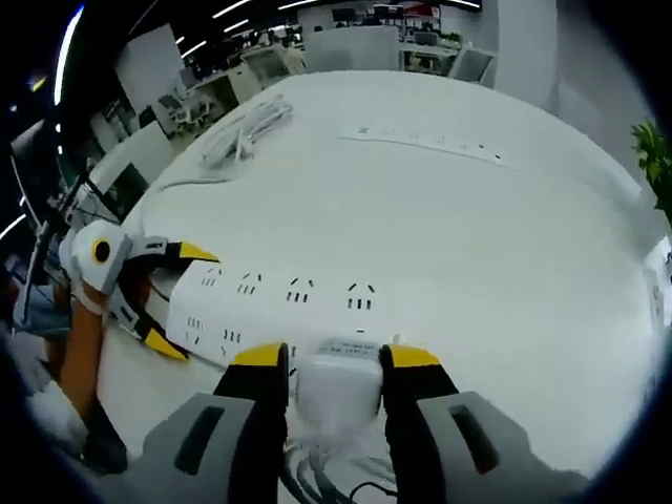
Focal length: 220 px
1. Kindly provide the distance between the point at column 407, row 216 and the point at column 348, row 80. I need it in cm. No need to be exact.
61 centimeters.
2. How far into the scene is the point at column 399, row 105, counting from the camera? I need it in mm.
395 millimeters.
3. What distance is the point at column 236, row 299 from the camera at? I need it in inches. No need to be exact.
7 inches.
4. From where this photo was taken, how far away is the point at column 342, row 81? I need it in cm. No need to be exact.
56 centimeters.
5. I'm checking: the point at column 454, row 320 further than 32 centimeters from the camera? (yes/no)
No.
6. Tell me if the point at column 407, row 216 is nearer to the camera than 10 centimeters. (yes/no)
No.
